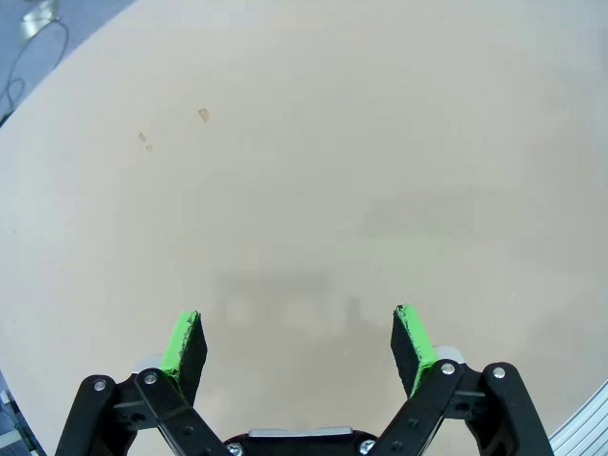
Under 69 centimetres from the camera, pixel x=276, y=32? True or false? True
